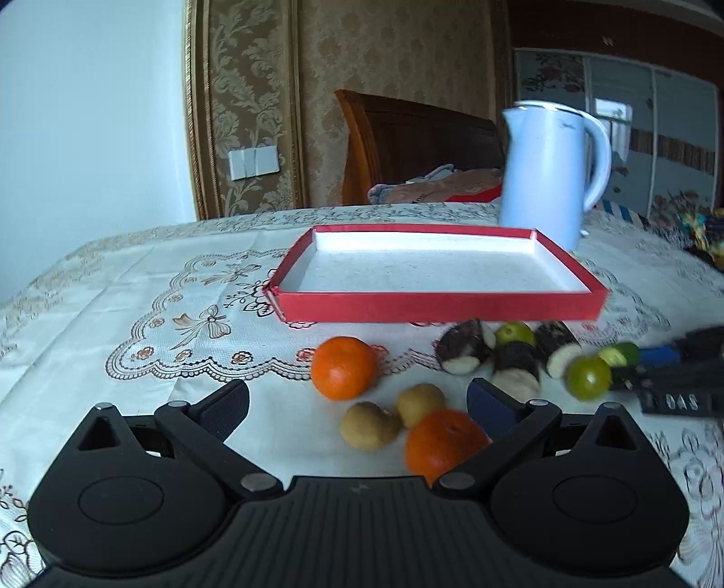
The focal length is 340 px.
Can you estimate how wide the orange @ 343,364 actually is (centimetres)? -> approximately 4.2 cm
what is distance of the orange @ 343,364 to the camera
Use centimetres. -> approximately 20.5 cm
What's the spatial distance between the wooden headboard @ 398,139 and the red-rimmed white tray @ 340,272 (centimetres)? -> approximately 123.8 cm
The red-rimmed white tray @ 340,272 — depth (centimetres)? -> approximately 39.5 cm
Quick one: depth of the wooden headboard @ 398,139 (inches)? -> approximately 55.1 in
